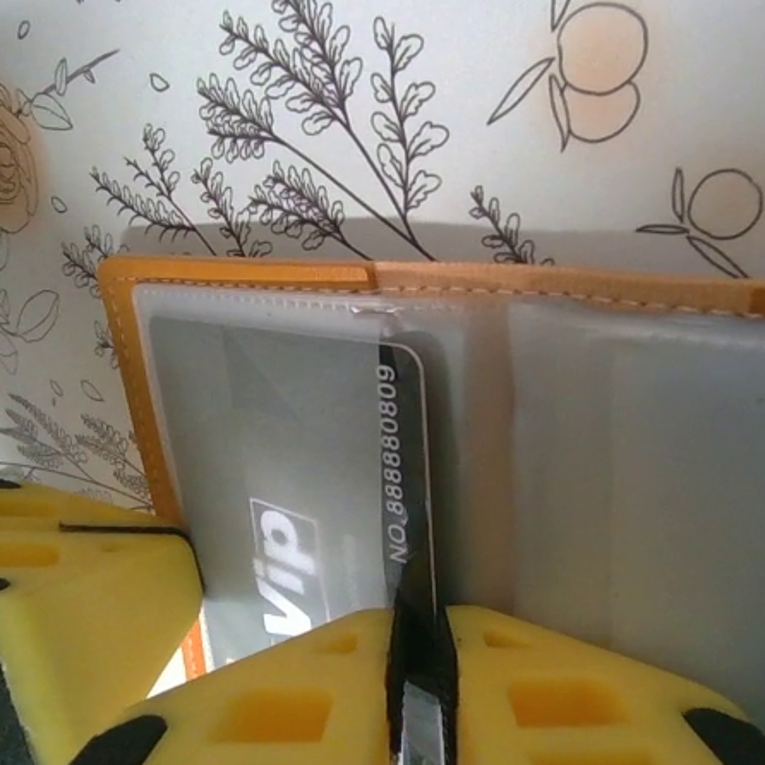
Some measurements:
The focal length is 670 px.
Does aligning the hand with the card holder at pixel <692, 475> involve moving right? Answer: yes
